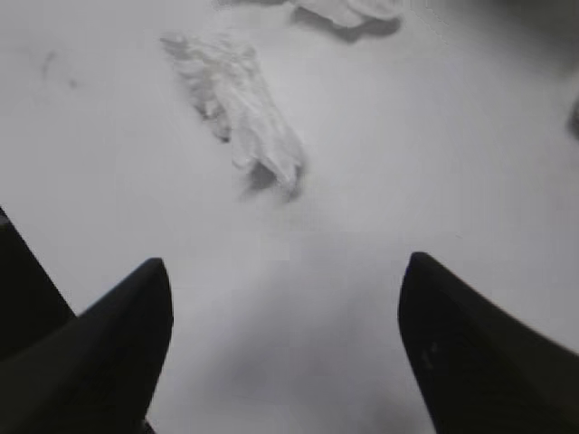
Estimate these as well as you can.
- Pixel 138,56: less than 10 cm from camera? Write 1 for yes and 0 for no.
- 0
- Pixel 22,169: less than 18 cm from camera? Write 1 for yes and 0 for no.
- 0
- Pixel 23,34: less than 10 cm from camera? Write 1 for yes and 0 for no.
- 0
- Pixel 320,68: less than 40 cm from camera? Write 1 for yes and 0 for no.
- 1
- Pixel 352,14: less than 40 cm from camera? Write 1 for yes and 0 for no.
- 1
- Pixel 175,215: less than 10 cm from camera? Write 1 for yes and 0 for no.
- 0
